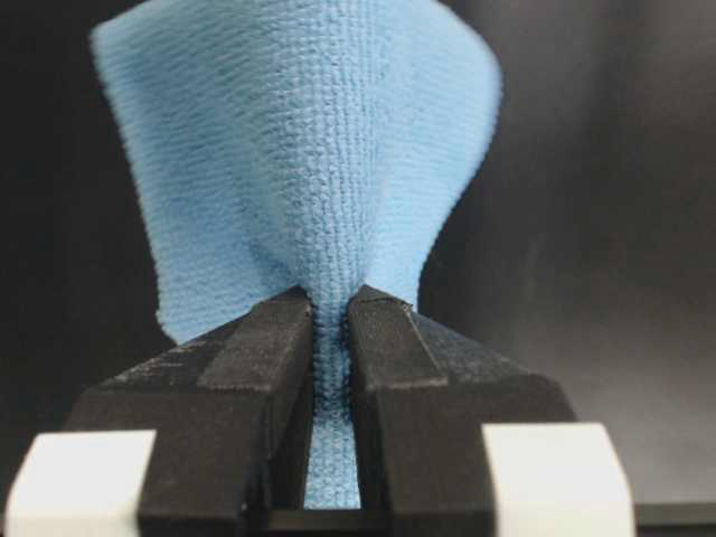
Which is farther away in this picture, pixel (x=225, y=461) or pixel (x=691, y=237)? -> Pixel (x=691, y=237).
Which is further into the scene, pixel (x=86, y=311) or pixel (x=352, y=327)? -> Pixel (x=86, y=311).
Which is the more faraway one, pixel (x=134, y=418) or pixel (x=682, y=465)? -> Pixel (x=682, y=465).
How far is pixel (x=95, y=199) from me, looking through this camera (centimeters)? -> Approx. 28.4 cm.
